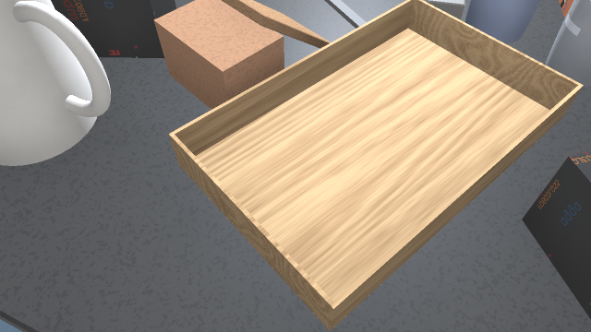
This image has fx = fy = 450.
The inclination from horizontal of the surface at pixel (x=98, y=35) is 90 deg.
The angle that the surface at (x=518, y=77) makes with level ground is 90 deg.
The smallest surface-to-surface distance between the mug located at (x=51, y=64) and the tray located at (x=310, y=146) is 1.6 in.
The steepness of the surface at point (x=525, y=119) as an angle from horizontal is 0 deg.
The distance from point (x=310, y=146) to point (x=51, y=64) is 6.3 in.
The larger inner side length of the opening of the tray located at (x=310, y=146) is 8.5 in.
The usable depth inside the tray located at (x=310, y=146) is 1.1 in.
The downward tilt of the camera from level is 52 deg.
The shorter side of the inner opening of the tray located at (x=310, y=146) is 5.2 in.
